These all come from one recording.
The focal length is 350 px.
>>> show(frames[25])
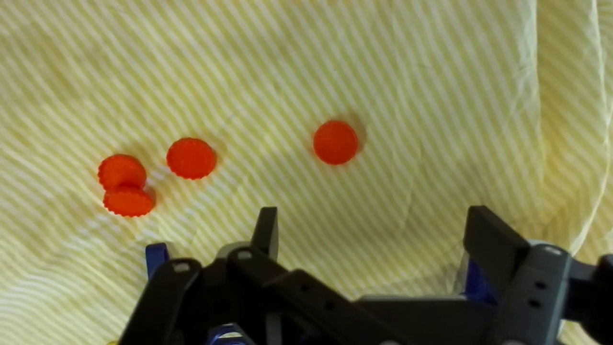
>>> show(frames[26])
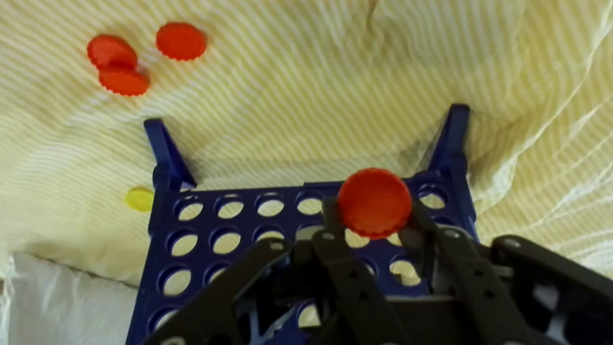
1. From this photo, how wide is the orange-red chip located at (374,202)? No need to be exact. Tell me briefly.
For the orange-red chip located at (374,202), the width is 3 centimeters.
